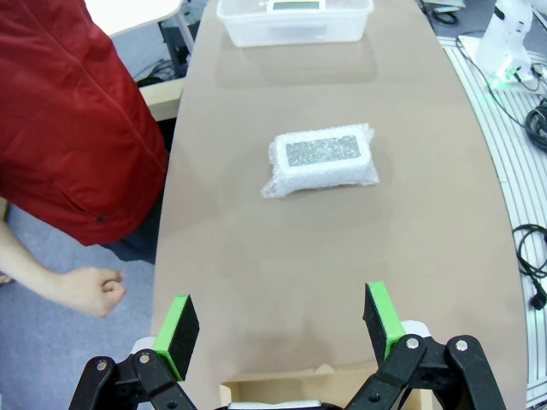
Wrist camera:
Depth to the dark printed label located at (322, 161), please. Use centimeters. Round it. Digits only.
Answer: 45
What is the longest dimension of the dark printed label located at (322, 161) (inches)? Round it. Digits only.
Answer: 4
